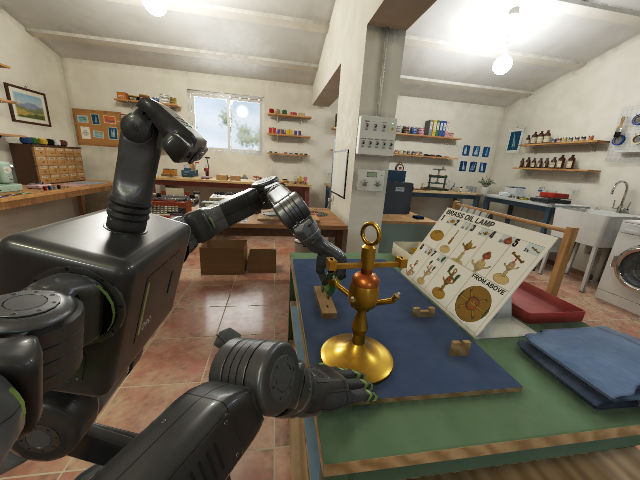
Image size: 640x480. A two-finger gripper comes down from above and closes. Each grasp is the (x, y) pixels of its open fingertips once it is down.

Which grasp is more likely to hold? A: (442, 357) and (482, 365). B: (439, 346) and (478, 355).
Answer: B

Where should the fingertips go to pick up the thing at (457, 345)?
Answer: [[447, 351], [471, 352]]

